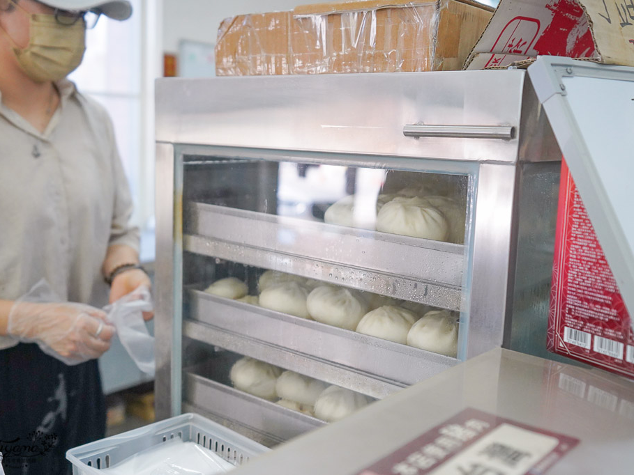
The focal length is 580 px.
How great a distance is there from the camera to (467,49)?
848 millimetres

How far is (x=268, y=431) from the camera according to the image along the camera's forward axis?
1.01 m

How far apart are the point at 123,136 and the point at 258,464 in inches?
141

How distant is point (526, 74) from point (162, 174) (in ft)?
2.29

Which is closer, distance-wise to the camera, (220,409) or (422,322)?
(422,322)

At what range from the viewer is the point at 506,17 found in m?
0.73

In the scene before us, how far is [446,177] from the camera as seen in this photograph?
0.80 m

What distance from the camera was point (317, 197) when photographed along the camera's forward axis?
0.96 meters

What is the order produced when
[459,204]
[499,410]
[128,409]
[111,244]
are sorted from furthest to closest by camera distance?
[128,409], [111,244], [459,204], [499,410]

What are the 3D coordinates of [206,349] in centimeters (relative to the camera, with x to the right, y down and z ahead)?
(-22, 23, 116)

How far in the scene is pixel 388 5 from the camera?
839 mm

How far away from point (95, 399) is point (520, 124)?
1.61 meters

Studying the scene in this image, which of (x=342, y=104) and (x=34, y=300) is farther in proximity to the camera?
(x=34, y=300)

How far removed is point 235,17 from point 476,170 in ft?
1.95

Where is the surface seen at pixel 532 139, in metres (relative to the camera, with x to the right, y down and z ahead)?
(0.25, -0.12, 0.68)

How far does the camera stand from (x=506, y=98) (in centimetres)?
66

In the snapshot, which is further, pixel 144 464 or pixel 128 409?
pixel 128 409

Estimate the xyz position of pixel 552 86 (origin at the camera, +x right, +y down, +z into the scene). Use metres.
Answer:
(0.24, -0.15, 0.59)

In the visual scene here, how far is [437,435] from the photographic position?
0.49 m

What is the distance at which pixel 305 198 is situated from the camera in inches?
38.4

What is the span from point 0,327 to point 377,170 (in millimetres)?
1145

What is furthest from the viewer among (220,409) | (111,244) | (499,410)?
(111,244)

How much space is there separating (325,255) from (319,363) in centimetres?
18
